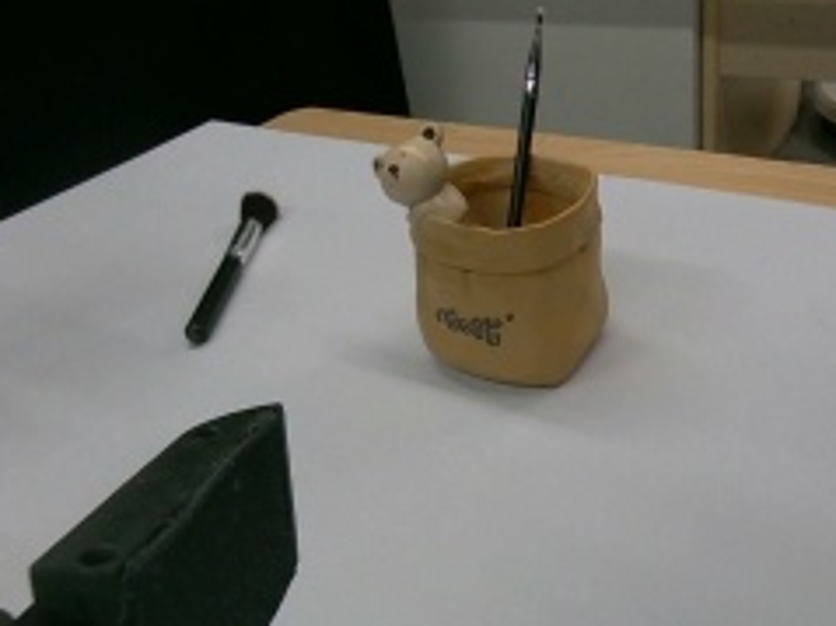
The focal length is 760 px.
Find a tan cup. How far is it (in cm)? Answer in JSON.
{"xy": [508, 281], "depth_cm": 29.2}
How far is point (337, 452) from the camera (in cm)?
31.2
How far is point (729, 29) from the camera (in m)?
1.413
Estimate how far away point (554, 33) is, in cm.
154.3
